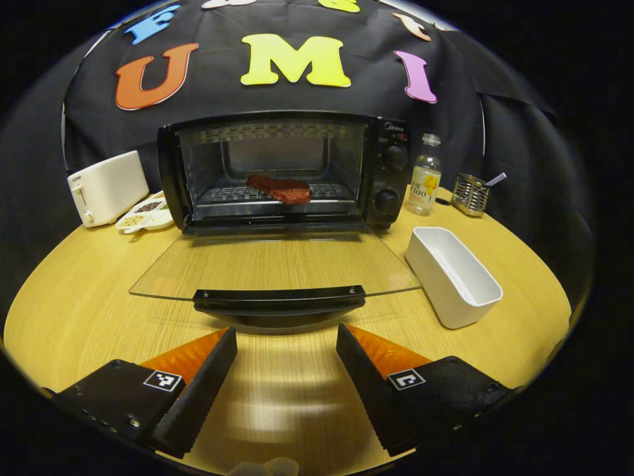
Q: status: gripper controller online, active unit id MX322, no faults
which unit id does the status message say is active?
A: MX322
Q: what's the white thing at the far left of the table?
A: a white toaster
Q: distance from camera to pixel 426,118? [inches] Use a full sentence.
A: Looking through the camera, pixel 426,118 is about 21.5 inches away.
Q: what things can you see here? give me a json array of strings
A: ["toaster oven", "reddish-brown meat-like item", "white toaster", "small divided tray", "clear bottle", "metal can", "white rectangular container", "colorful letters", "wooden table", "gripper jaws"]
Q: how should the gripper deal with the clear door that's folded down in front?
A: lift it gently by its black handle and don't press down on the glass.
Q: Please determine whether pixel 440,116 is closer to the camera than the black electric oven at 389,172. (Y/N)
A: N.
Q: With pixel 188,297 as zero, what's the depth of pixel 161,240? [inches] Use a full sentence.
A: Pixel 161,240 sits deeper in the scene than pixel 188,297, by 3.4 inches.
